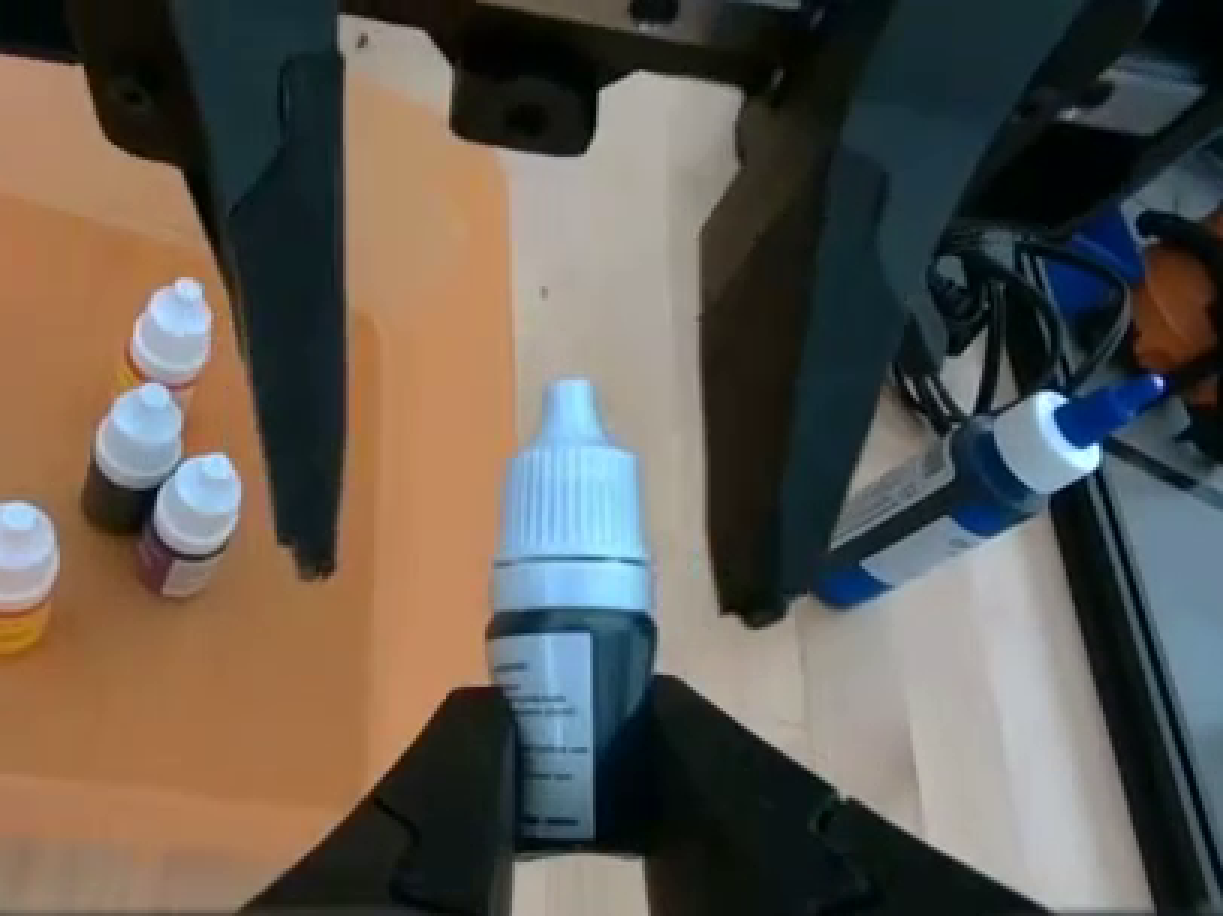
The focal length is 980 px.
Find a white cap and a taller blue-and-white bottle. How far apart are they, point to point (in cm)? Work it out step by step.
White cap: at (10, 555), depth ≈ 18.0 cm
Taller blue-and-white bottle: at (968, 492), depth ≈ 28.4 cm
Gap in the image plane ≈ 23.1 cm
Depth gap = 28.4 - 18.0 = 10.4 cm
Straight-line distance = √(gap in the image plane² + depth gap²) = √(23.1² + 10.4²) = 25.3 cm
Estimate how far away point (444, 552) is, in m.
0.278
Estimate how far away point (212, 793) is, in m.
0.219
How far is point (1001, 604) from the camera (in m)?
0.388
